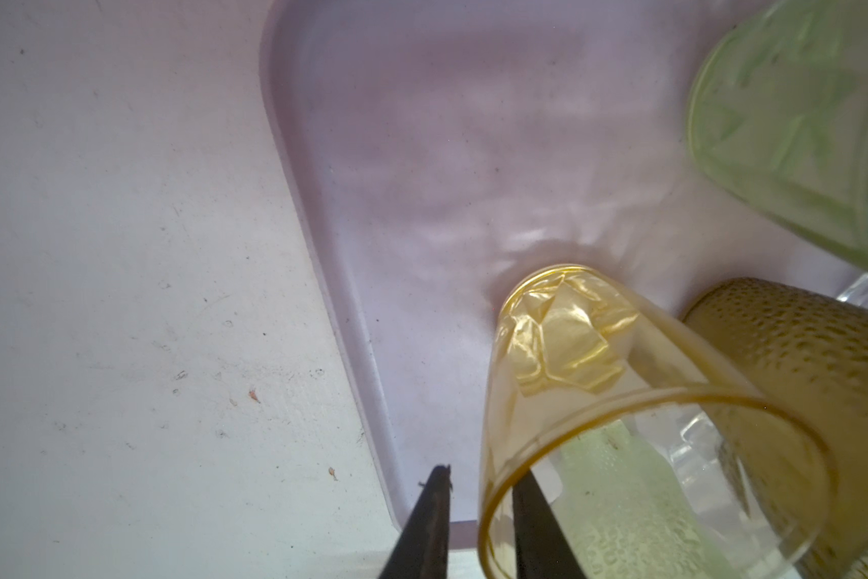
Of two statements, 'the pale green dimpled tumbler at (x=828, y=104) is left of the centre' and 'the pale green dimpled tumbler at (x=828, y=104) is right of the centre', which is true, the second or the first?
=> the second
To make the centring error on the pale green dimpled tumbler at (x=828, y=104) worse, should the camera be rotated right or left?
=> left
